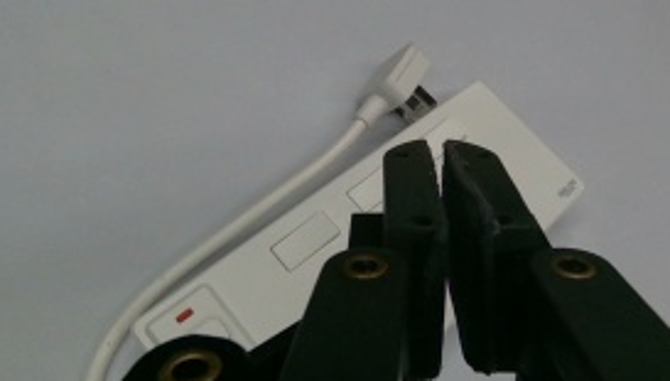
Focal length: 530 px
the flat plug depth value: 0.272 m
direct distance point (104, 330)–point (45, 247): 0.047 m
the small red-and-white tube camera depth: small red-and-white tube not found
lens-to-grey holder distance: not in this picture
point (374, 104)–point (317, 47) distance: 0.064 m
